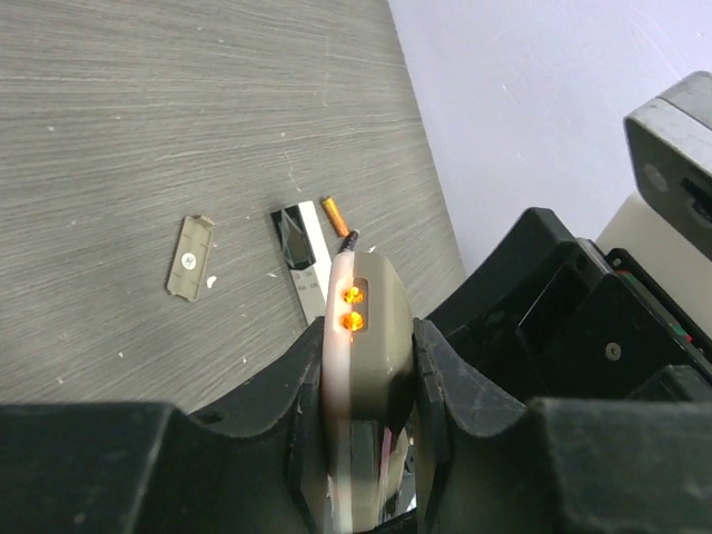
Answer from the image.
Pixel (292, 319) is farther from the camera than pixel (668, 296) by 256 millimetres.
From the camera's viewpoint, the farther of pixel (196, 209) and pixel (648, 394) is pixel (196, 209).
Looking through the camera, pixel (187, 236) is about 334 millimetres away.
Looking at pixel (409, 406) and pixel (136, 339), the camera sits closer to pixel (409, 406).
The actual distance between pixel (292, 319) and pixel (409, 406) is close to 300 millimetres.
The Euclidean distance from pixel (668, 296) to pixel (136, 339) measures 272 millimetres.
